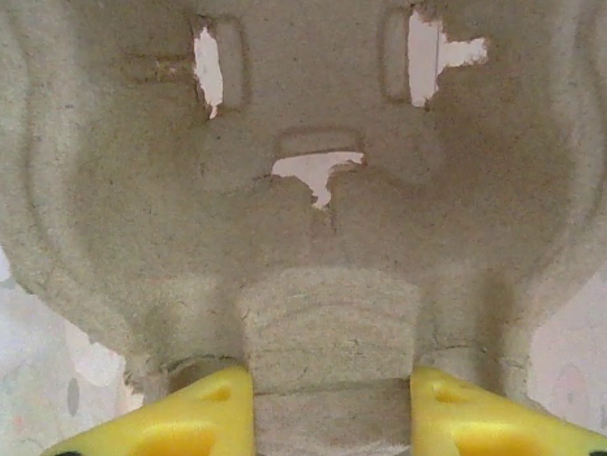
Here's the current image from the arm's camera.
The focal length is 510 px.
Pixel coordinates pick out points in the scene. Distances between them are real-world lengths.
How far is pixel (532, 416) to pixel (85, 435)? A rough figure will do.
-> 6 cm
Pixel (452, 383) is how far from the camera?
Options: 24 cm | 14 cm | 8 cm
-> 8 cm
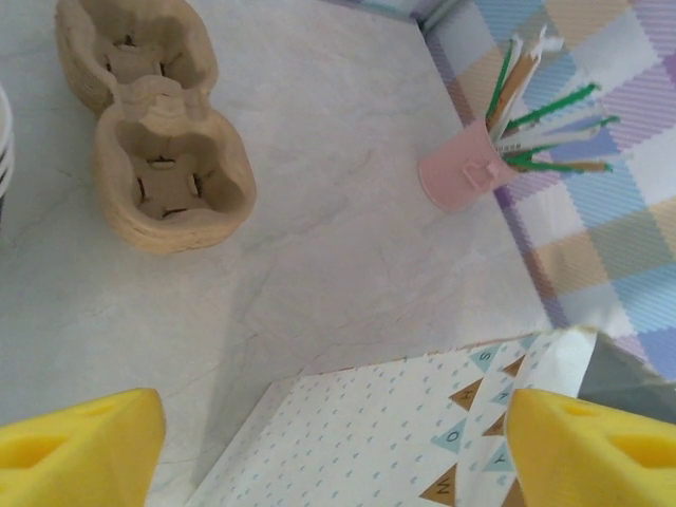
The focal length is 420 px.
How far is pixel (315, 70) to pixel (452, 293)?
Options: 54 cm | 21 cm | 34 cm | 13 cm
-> 34 cm
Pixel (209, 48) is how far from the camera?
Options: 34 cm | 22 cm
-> 34 cm
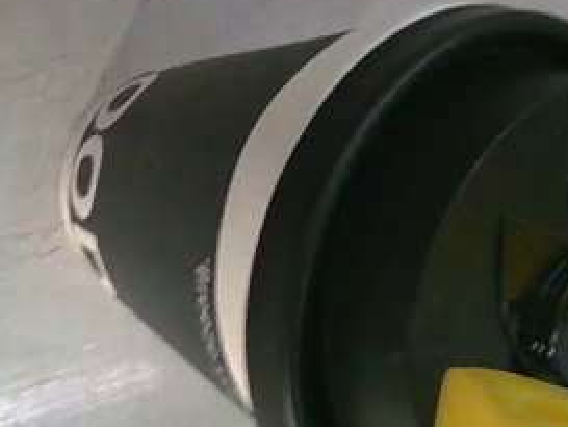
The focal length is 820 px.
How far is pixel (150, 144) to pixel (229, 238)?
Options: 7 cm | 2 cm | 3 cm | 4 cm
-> 4 cm
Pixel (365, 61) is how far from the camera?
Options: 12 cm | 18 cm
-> 12 cm
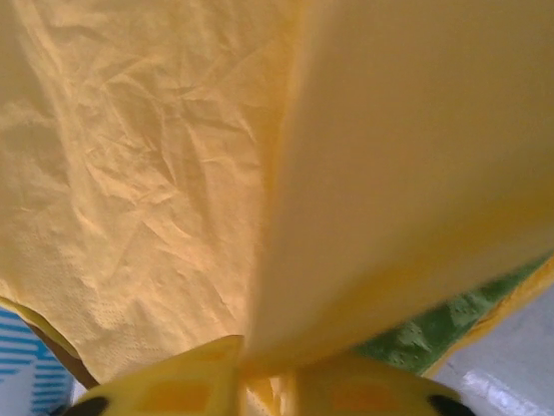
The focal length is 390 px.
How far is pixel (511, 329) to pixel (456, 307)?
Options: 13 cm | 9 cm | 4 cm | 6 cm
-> 6 cm
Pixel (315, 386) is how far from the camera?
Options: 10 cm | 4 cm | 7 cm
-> 7 cm
